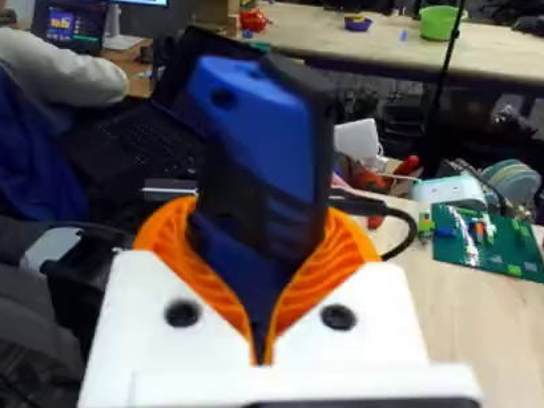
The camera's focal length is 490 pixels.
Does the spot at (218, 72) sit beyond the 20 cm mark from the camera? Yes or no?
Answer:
no
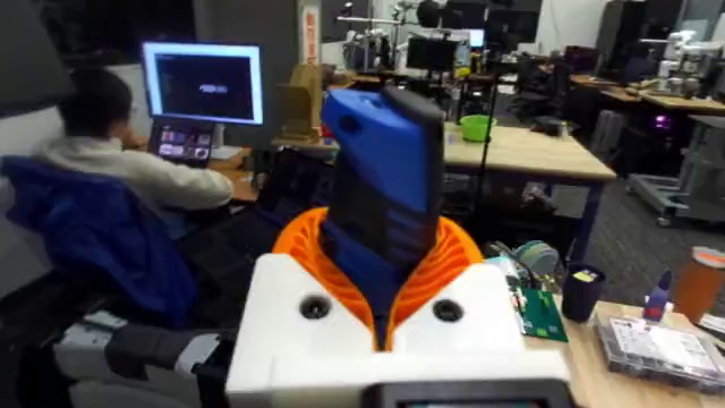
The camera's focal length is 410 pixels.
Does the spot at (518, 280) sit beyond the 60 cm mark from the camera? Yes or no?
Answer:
yes
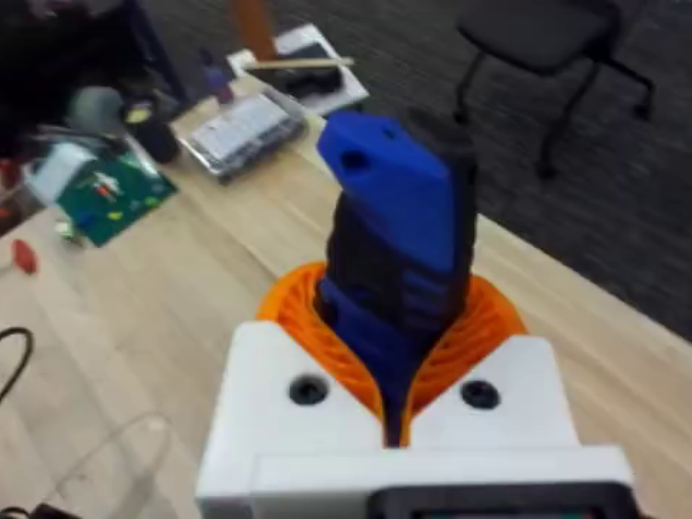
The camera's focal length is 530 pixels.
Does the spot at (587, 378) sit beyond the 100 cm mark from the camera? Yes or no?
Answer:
no
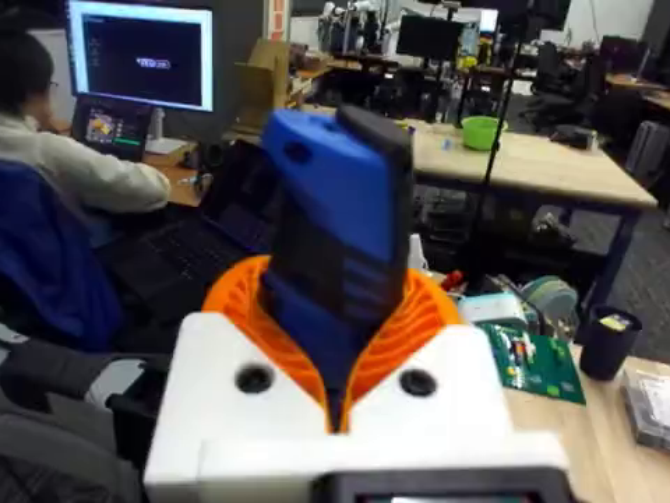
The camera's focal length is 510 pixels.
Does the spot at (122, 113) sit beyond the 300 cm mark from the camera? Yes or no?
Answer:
no
